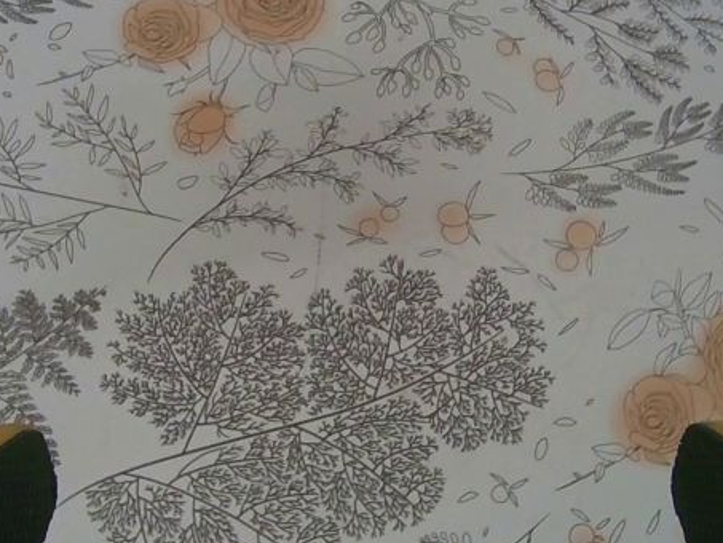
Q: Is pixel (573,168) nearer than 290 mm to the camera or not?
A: yes
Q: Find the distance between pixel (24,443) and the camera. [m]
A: roughly 0.090 m
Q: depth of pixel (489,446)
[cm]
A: roughly 21.1 cm
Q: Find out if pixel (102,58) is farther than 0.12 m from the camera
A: yes
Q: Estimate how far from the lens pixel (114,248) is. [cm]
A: roughly 20.5 cm
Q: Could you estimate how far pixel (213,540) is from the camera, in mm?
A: roughly 196 mm
